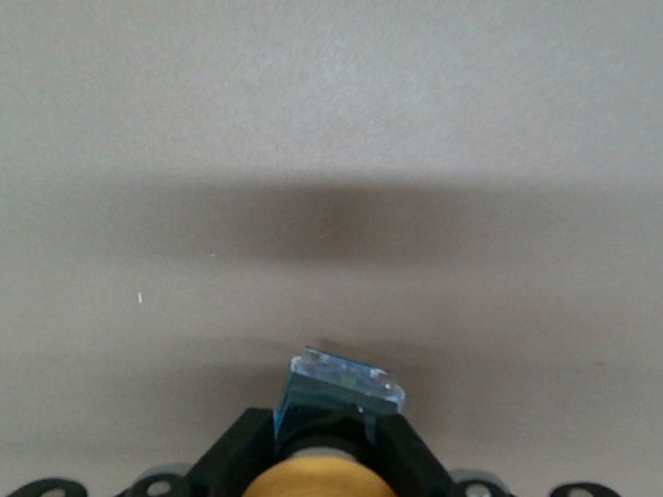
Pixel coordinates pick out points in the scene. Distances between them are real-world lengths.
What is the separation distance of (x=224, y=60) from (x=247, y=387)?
119 millimetres

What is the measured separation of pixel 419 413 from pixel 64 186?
0.154m

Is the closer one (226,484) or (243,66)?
(226,484)

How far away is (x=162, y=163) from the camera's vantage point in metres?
0.213

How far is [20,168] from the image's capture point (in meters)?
0.216

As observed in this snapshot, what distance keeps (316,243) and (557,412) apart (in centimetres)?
11.0

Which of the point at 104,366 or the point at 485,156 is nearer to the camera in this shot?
the point at 485,156

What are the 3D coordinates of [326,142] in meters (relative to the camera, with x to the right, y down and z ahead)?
(-0.001, -0.037, 0.208)

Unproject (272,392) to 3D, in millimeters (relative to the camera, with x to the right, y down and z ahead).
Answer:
(-22, 54, 223)

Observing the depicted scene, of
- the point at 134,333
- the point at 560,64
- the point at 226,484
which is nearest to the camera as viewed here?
the point at 226,484

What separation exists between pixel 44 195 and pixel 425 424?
0.162 metres

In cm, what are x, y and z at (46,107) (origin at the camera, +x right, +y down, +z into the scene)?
(-10.1, -5.0, 21.2)

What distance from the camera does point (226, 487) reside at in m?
0.126

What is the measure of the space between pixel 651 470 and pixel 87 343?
218mm

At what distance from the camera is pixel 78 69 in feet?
0.687

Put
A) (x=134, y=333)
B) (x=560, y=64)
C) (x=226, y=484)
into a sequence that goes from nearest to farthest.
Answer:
1. (x=226, y=484)
2. (x=560, y=64)
3. (x=134, y=333)

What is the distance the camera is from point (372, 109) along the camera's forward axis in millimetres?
205

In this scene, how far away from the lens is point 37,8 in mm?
207

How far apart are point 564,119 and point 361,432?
0.127 metres

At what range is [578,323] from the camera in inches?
8.35

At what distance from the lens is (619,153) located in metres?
0.201

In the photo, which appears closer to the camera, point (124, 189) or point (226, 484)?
point (226, 484)

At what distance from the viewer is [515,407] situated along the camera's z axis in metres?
0.218
